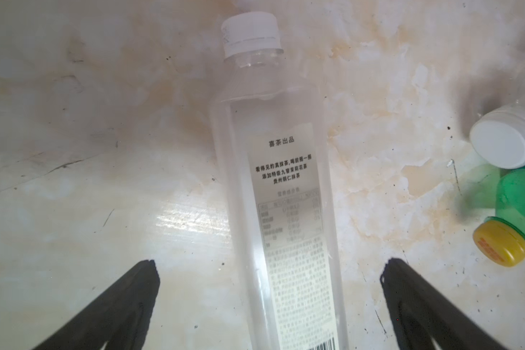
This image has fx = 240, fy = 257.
What left-right shift would put the TCP in line with the yellow cap at pixel (497, 238) in centimetres? -> 17.9 centimeters to the right, approximately.
Checking: how far is the yellow cap at pixel (497, 238) from my camera right now in centimetres? -> Somewhere near 18.6 centimeters.
